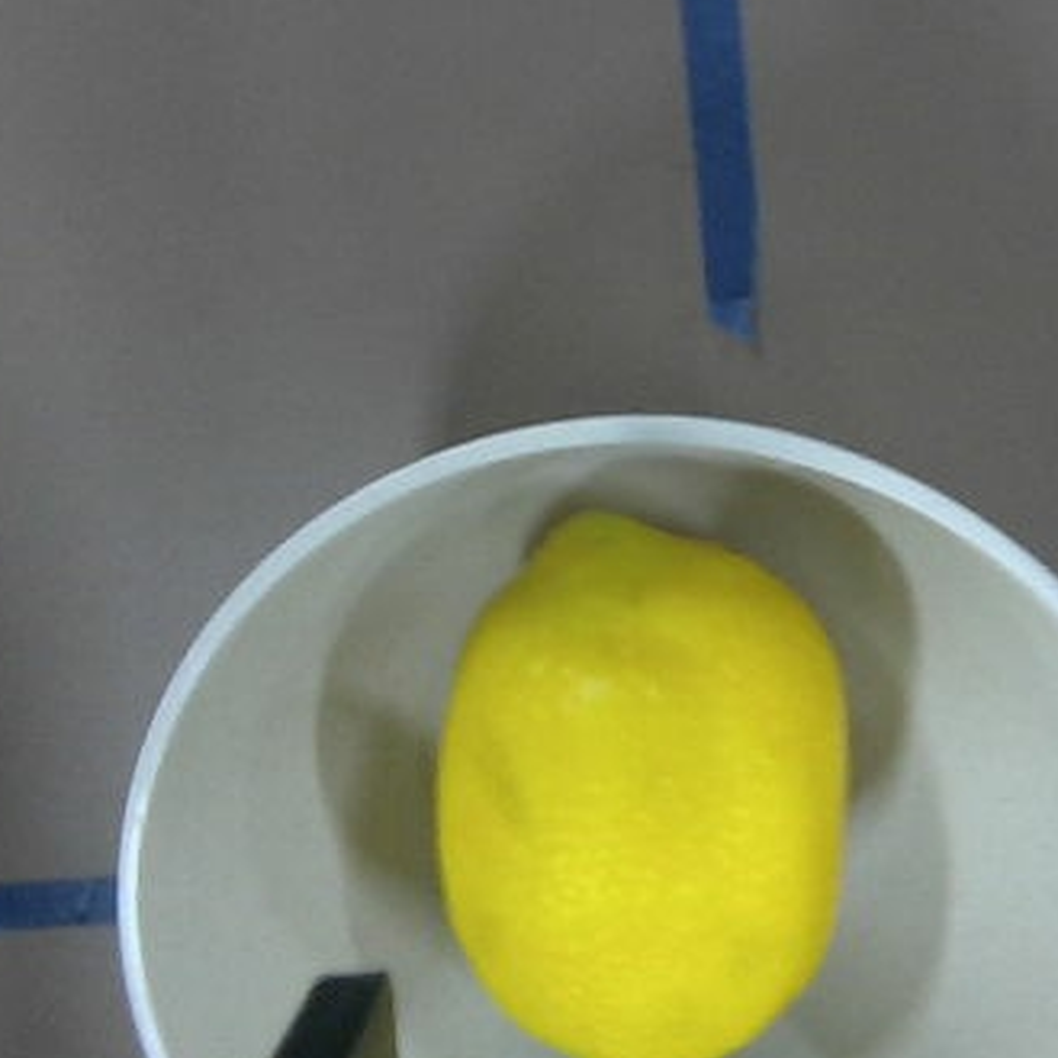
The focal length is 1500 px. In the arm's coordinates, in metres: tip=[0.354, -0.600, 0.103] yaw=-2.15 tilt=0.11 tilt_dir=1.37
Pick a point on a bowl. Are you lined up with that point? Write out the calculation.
Bowl: pixel (1049, 914)
Where the gripper would land: (852, 781)
Error right in the picture ≈ 0.031 m
Error up in the picture ≈ -0.027 m
Picture right, in the arm's axes = (cos(yaw), sin(yaw)) = (cos(-2.15), sin(-2.15)) = (-0.547, -0.837)
Picture up, in the arm's axes = (-sin(yaw), cos(yaw)) = (0.837, -0.547)
Move = error right * picture right + error up * picture up = 0.031 * (-0.547, -0.837) + (-0.027) * (0.837, -0.547) = (-0.040, -0.011) m
New position = tip + move = (0.354, -0.600) + (-0.040, -0.011) = (0.314, -0.611) m
Length of the move = sqrt((-0.040)^2 + (-0.011)^2) = 0.041 m
Lined up (within 0.02 m)? 0.041 >= 0.02, so no
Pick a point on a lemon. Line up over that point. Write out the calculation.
Lemon: pixel (644, 799)
Where the gripper would land: (852, 781)
Error right in the picture ≈ -0.028 m
Error up in the picture ≈ 0.004 m
Picture right, in the arm's axes = (cos(yaw), sin(yaw)) = (cos(-2.15), sin(-2.15)) = (-0.547, -0.837)
Picture up, in the arm's axes = (-sin(yaw), cos(yaw)) = (0.837, -0.547)
Move = error right * picture right + error up * picture up = -0.028 * (-0.547, -0.837) + 0.004 * (0.837, -0.547) = (0.019, 0.021) m
New position = tip + move = (0.354, -0.600) + (0.019, 0.021) = (0.373, -0.579) m
Length of the move = sqrt(0.019^2 + 0.021^2) = 0.028 m
Already lined up (within 0.02 m)? 0.028 >= 0.02, so no
